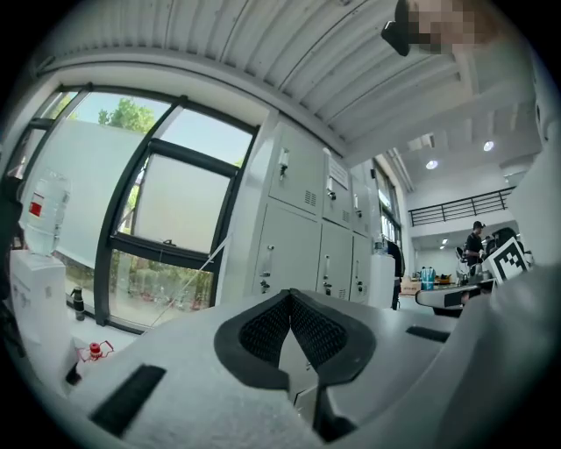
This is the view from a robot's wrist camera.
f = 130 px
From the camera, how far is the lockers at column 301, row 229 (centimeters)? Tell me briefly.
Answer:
54.3 centimetres or so.
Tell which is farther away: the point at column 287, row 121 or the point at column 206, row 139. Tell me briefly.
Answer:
It would be the point at column 287, row 121.
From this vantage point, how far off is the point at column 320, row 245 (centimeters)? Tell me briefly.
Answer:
It's roughly 58.6 centimetres from the lens.
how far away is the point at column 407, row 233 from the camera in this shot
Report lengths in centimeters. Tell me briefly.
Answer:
Roughly 414.9 centimetres.
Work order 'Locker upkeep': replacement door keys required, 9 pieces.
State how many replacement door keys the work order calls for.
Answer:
9 pieces
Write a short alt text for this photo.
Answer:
Fisheye view past a black two-fingered gripper into a bright white room with tall windows and metal storage units.
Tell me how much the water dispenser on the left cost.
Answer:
The photo can't show what the water dispenser cost.
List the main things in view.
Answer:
In view are a black gripper, pale lockers, large dark-framed windows, a water dispenser with a bottle on top, a black railing, a person in dark clothes and a black-and-white square marker.
